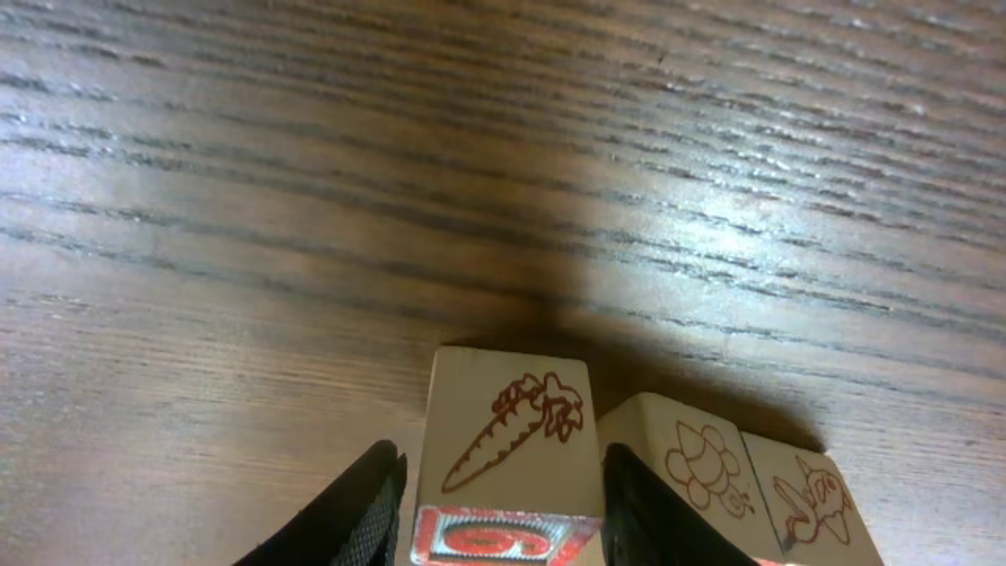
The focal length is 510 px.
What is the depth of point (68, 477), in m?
0.138
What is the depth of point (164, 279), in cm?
8.5
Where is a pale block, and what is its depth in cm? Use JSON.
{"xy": [511, 494], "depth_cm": 8.0}
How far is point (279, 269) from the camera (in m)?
0.084
